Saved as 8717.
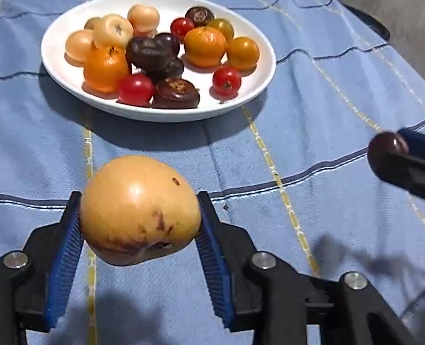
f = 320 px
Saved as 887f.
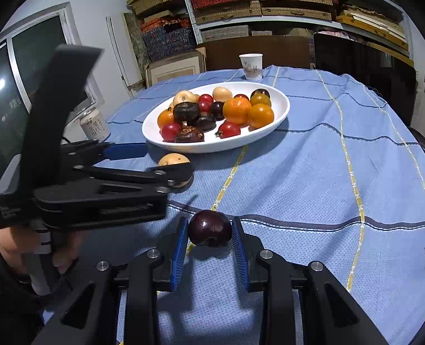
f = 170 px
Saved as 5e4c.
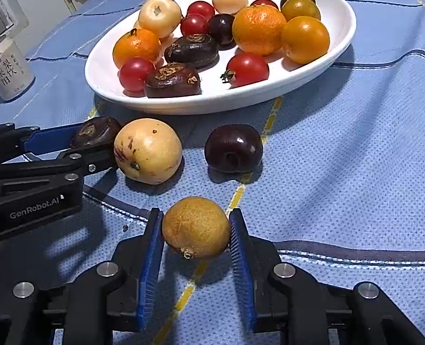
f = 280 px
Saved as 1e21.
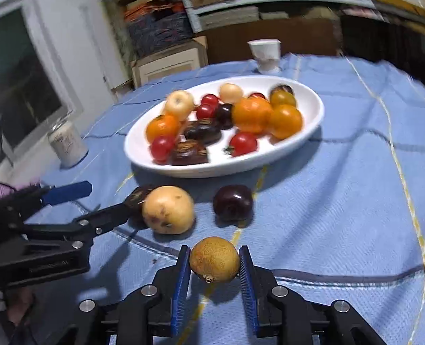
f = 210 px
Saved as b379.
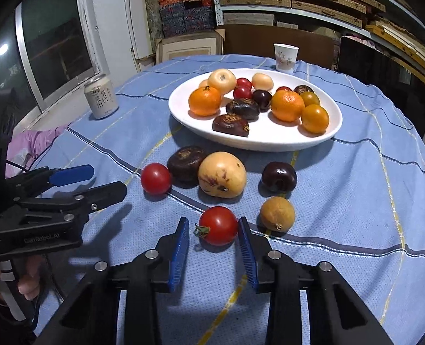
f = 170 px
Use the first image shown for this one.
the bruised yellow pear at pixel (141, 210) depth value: 9 centimeters
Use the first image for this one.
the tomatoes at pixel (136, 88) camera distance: 26 centimeters
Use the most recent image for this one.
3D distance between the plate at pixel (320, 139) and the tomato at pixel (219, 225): 13 centimeters
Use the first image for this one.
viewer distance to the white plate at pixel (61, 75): 26 centimeters
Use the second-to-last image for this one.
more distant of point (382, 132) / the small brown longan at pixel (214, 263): point (382, 132)
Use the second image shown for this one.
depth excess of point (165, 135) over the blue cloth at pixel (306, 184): 9 centimeters
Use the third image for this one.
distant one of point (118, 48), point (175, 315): point (118, 48)
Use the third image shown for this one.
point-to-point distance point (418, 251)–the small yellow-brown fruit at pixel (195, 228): 11 centimeters
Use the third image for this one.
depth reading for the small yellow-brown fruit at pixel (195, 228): 11 centimeters
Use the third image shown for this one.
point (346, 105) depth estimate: 18 centimeters
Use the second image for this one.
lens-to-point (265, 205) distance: 16 centimeters
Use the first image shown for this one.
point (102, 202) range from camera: 9 centimeters
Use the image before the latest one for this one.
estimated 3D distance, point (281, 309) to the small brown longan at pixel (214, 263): 4 centimeters
